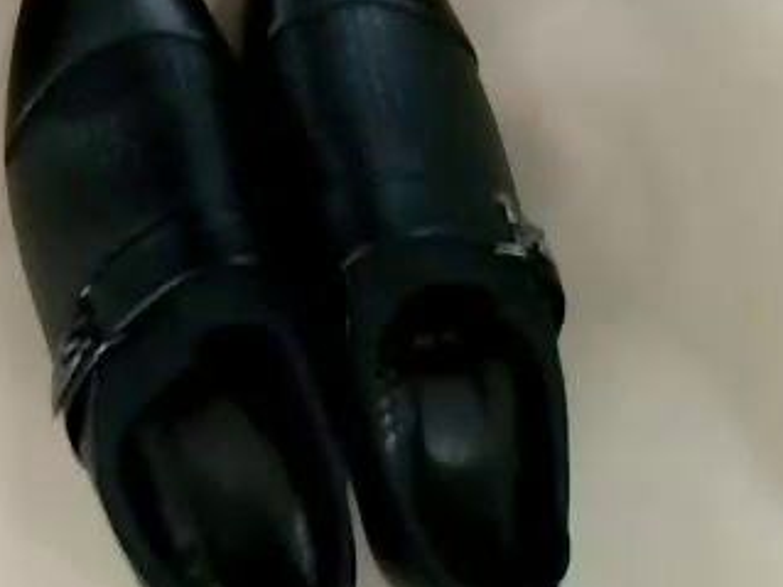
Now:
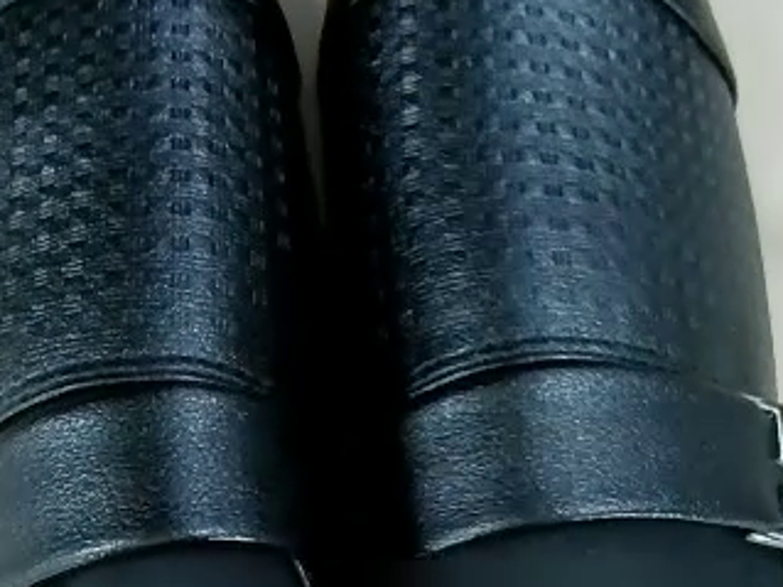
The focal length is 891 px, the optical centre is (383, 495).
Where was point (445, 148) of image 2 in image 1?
[324, 102]
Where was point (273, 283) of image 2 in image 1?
[249, 172]
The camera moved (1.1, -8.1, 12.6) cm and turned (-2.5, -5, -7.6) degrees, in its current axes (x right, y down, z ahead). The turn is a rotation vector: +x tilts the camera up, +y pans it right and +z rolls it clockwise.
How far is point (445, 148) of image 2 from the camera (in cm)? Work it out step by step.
In image 1: (324, 102)
Lens distortion: too large to triangulate
Estimated depth ≈ 12.3 cm
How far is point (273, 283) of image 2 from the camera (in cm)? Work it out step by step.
In image 1: (249, 172)
Lens distortion: too large to triangulate
Estimated depth ≈ 12.6 cm
